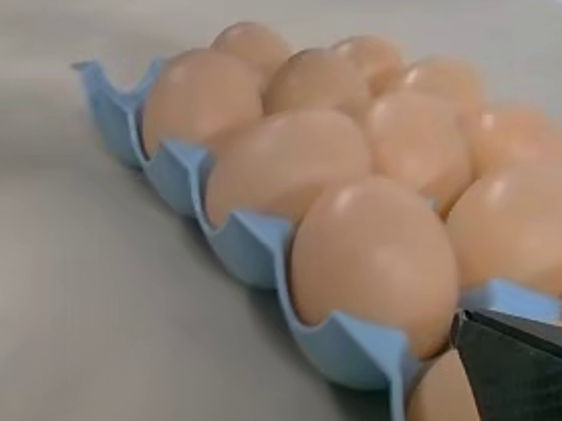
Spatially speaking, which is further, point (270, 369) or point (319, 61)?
point (319, 61)

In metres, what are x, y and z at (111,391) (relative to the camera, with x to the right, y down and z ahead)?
(-0.043, 0.046, 0.195)

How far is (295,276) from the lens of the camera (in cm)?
20.3

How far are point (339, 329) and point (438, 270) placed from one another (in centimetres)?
2.9

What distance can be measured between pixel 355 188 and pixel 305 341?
4.0 centimetres

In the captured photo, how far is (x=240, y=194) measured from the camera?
222mm

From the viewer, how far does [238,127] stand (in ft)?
0.840

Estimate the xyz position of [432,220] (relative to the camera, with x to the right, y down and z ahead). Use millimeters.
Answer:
(36, 3, 205)

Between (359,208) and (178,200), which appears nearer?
(359,208)

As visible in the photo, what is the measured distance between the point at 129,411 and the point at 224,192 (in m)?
0.068

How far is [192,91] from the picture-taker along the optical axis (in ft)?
0.836

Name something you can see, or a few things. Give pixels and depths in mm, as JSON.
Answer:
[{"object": "carton", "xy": [339, 345], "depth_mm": 188}]

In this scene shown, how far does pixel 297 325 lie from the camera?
0.654 feet

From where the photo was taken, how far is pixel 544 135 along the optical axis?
0.284 meters

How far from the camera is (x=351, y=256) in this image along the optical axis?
19.2cm

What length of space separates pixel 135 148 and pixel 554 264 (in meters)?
0.137

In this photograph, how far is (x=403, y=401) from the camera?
179 millimetres
